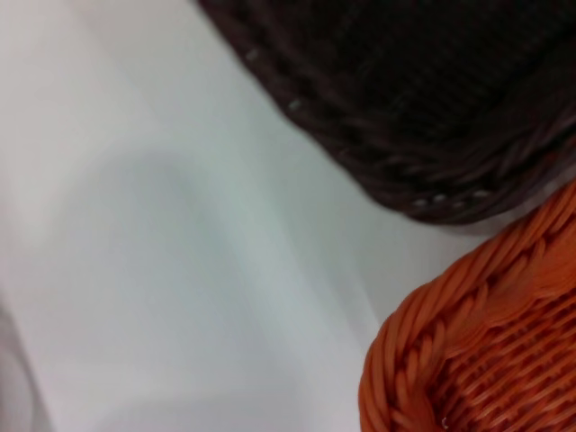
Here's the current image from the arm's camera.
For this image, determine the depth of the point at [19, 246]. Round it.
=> About 25 cm
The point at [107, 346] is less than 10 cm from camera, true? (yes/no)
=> No
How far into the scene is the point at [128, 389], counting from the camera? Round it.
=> About 25 cm
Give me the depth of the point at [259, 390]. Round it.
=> About 24 cm
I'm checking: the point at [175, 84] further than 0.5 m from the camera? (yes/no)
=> No
